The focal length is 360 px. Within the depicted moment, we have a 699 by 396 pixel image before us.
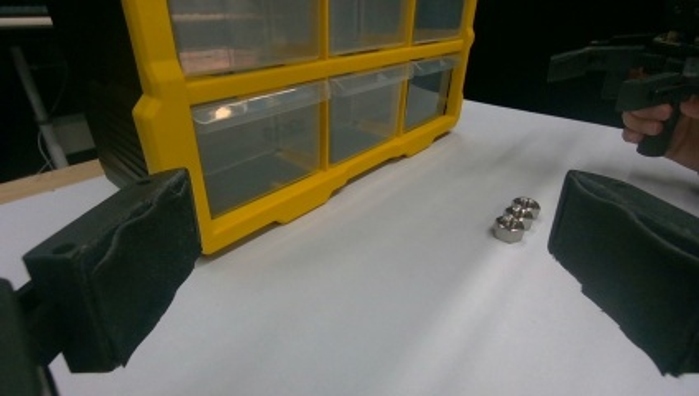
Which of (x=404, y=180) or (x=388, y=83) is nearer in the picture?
(x=388, y=83)

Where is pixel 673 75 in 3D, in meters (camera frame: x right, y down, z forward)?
(0.255, -0.097, 0.280)

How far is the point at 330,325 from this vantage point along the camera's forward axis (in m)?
0.210

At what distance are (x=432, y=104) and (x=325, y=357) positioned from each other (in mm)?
354

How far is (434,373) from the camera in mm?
185

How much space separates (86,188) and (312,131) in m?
0.234

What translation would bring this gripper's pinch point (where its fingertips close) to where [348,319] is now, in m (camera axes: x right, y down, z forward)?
(-0.005, 0.077, 0.107)

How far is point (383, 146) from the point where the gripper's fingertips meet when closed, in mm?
287

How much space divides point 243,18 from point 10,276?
0.233 m

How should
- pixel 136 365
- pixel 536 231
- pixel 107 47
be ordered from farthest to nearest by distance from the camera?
pixel 536 231
pixel 107 47
pixel 136 365

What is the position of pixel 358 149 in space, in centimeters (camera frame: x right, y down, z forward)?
(0.9, -5.0, 36.3)

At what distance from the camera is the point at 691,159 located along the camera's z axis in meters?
0.360

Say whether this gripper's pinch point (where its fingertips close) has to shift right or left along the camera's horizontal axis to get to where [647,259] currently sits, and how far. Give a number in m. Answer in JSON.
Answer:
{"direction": "right", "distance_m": 0.049}

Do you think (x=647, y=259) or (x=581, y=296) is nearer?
(x=647, y=259)

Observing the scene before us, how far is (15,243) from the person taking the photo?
27.1cm

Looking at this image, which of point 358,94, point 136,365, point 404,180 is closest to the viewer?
point 136,365

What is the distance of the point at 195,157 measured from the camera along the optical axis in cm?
21.1

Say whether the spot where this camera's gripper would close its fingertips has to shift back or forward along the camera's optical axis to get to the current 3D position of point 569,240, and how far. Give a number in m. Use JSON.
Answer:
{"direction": "back", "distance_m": 0.028}

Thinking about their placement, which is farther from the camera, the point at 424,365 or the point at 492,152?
the point at 492,152

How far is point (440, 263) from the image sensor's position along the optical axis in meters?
0.263

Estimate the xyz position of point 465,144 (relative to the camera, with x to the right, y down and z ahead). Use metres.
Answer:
(0.154, -0.071, 0.473)

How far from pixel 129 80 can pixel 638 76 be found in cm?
43.6

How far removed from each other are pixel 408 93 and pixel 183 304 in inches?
11.72

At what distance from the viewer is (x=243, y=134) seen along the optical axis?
248 millimetres

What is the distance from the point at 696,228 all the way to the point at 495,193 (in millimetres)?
308

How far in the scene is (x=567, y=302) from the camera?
0.231 meters

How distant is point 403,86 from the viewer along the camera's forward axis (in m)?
0.374
